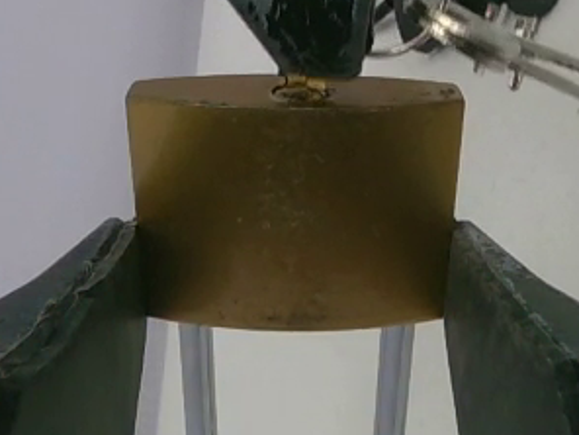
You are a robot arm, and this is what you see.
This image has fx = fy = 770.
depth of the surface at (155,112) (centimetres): 12.8
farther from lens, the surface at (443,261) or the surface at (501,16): surface at (501,16)
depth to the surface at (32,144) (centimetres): 66.1
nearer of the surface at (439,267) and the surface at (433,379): surface at (439,267)
